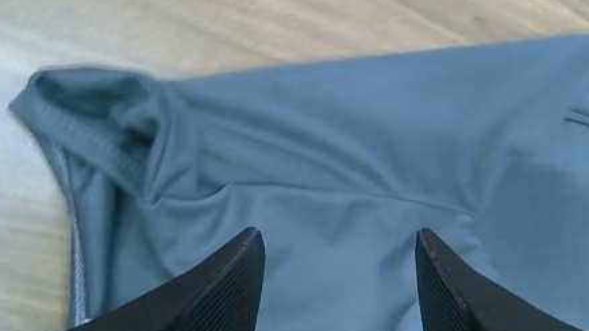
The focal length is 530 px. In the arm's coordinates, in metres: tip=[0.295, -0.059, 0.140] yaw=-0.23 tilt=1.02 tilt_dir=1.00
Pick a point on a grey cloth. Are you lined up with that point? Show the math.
Grey cloth: at (509, 147)
Spot straight below the gripper: (226, 227)
Offset right in the picture ≈ 0.183 m
Offset up in the picture ≈ 0.047 m
Picture right, in the arm's axes = (cos(yaw), sin(yaw)) = (cos(-0.23), sin(-0.23)) = (0.974, -0.228)
Picture up, in the arm's axes = (-sin(yaw), cos(yaw)) = (0.228, 0.974)
Move = offset right × picture right + offset up × picture up = 0.183 × (0.974, -0.228) + 0.047 × (0.228, 0.974) = (0.189, 0.004) m
Target = tip + move = (0.295, -0.059) + (0.189, 0.004) = (0.484, -0.055) m
Distance to move = √(0.189² + 0.004²) = 0.189 m
Lined up (within 0.02 m)? 0.189 ≥ 0.02, so no
